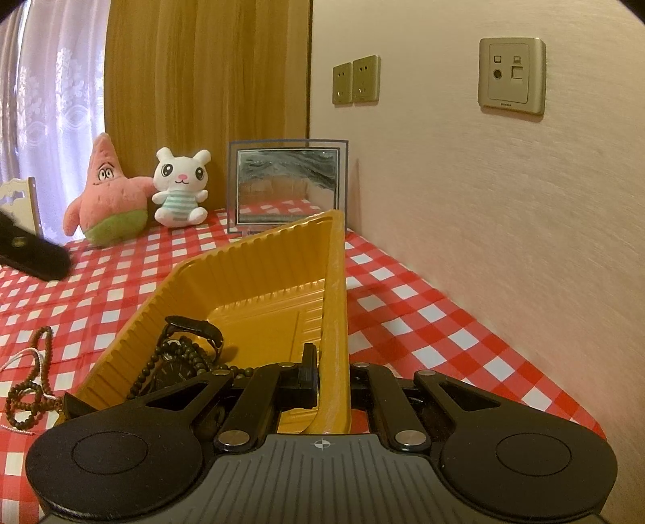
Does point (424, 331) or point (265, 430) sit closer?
point (265, 430)

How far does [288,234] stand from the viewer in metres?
0.282

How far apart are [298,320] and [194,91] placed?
621 mm

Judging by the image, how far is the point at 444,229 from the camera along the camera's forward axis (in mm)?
369

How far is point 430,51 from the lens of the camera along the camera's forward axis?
0.978 ft

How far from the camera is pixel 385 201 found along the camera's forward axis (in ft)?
1.584

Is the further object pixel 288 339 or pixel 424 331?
pixel 424 331

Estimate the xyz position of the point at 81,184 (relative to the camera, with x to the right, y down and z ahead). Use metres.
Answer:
(-1.232, -0.479, 1.127)

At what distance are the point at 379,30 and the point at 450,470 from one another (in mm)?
562

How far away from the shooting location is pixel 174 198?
56.1 centimetres

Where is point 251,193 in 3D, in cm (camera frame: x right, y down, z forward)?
(-12.5, -15.1, 52.3)

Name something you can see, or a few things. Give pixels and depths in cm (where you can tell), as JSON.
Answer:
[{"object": "dark bead necklace", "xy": [191, 355]}, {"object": "white bunny plush", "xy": [181, 187], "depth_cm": 56.4}, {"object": "black watch", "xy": [193, 329], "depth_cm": 22.3}, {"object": "pink star plush", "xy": [107, 193], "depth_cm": 47.7}, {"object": "yellow ribbed tray", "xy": [258, 265], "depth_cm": 30.0}, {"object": "wall", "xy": [483, 201], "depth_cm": 29.8}]

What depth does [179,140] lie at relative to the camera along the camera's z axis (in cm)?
59.3

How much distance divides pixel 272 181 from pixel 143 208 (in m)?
0.298

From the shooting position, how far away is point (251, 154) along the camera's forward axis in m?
0.505

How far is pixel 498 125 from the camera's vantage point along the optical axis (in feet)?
0.818

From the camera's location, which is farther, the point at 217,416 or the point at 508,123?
the point at 508,123

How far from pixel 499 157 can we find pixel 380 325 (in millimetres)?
232
